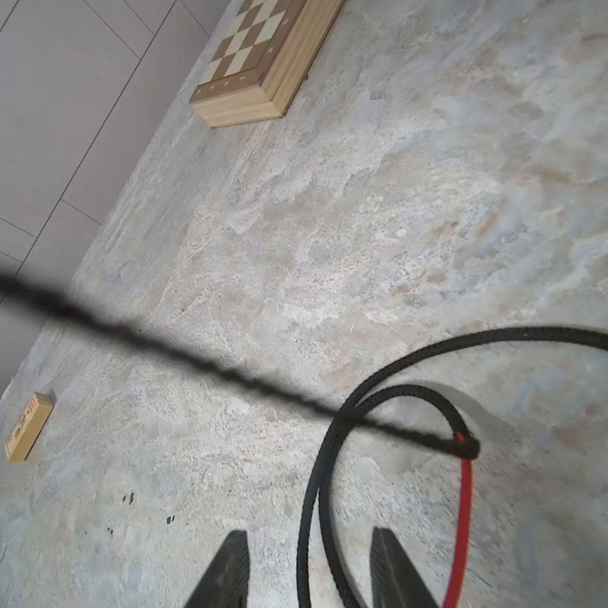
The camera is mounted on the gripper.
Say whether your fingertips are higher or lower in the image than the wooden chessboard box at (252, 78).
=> lower
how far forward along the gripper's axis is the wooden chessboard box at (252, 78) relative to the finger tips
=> 28.2 centimeters
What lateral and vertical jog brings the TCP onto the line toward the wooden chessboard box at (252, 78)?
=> left 3.9 centimeters / up 13.4 centimeters
